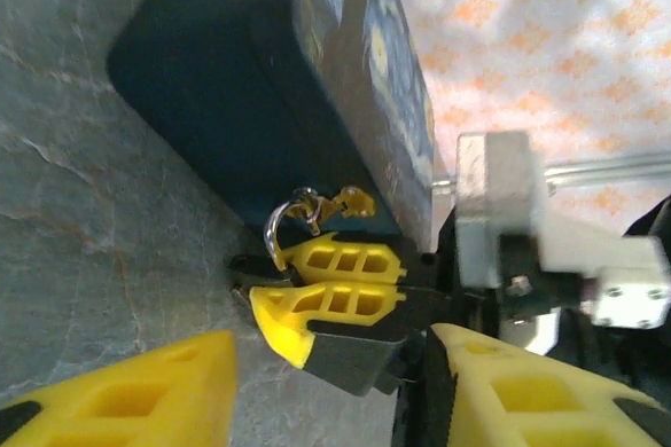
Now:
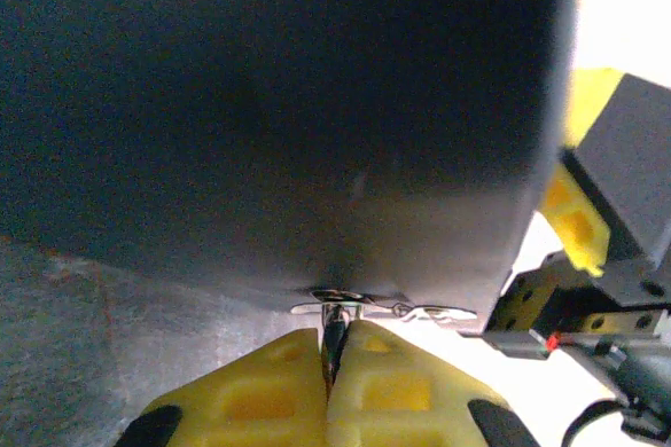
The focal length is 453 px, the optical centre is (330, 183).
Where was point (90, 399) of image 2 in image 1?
[114, 324]
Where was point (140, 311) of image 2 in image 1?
[143, 275]
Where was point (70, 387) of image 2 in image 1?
[102, 316]
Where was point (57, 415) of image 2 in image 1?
[96, 330]
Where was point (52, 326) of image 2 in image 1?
[88, 280]
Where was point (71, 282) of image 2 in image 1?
[98, 256]
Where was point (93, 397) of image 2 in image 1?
[116, 323]
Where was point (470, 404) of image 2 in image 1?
on the gripper
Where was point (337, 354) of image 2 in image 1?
on the gripper
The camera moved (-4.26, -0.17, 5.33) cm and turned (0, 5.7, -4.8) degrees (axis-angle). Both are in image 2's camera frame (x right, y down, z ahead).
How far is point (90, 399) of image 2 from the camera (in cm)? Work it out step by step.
Same point in image 1: (114, 324)
Lens distortion: small
With the camera's turn undone = (114, 324) rotated by (0, -5.7, 4.8) degrees = (44, 310)
Shift in y = 310 - 399 = -89 px
Pixels from centre = 310 - 183 = 127 px
Depth = (focal length * move down - pixels from centre * move ahead) / shift = (453 * (-0.17) - 127 * 5.33) / (-89) = (-77.01 - 676.91) / (-89) = -753.92 / (-89) = 8.5 cm
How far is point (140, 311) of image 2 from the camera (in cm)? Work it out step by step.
Same point in image 1: (143, 275)
Lens distortion: small
With the camera's turn undone = (143, 275) rotated by (0, -5.7, 4.8) degrees = (80, 261)
Shift in x = 80 - 140 = -60 px
Pixels from centre = 80 - 330 = -250 px
Depth = (focal length * move right - pixels from centre * move ahead) / shift = (453 * (-4.26) - (-250) * 5.33) / (-60) = (-1929.78 - (-1332.5)) / (-60) = -597.28 / (-60) = 10.0 cm
